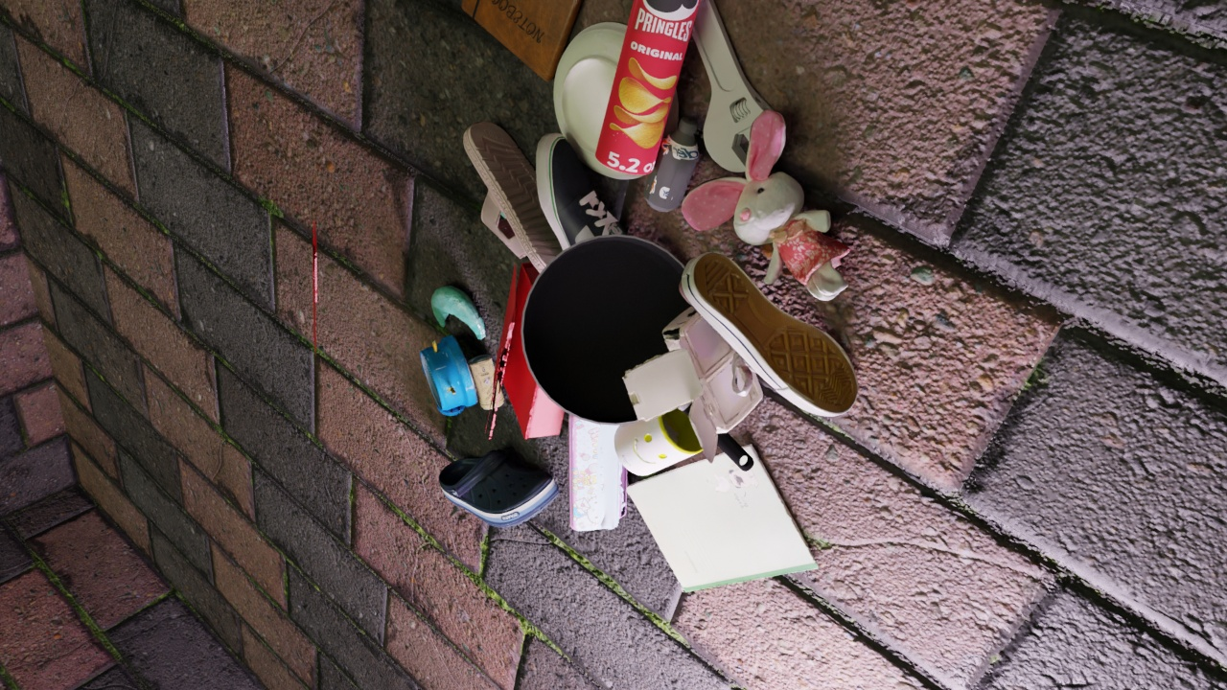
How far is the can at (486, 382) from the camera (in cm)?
138.0
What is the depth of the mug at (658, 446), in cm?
114.9
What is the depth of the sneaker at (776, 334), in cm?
97.5
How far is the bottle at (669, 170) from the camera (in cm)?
99.7
